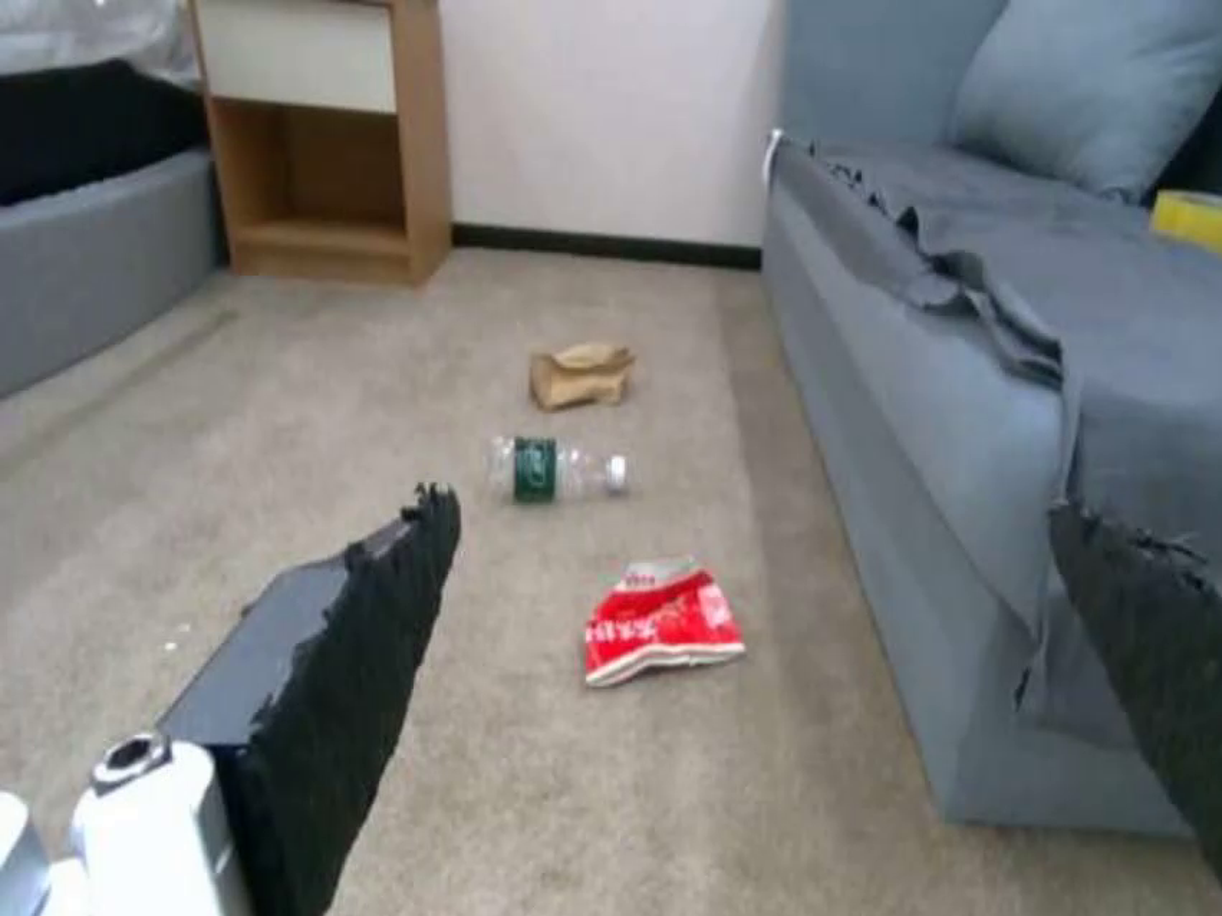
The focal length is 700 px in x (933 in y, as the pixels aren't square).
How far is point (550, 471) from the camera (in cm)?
91.0
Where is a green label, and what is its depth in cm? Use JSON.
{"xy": [534, 471], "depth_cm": 90.5}
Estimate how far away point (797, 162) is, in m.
1.21
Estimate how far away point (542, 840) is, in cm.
56.0
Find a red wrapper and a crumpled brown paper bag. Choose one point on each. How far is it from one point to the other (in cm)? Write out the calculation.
Red wrapper: at (661, 623), depth ≈ 72.9 cm
Crumpled brown paper bag: at (579, 376), depth ≈ 117.0 cm
Offset in the image plane ≈ 30.4 cm
Depth offset = 117.0 - 72.9 = 44.1 cm
Distance = √(offset in the image plane² + depth offset²) = √(30.4² + 44.1²) = 53.6 cm
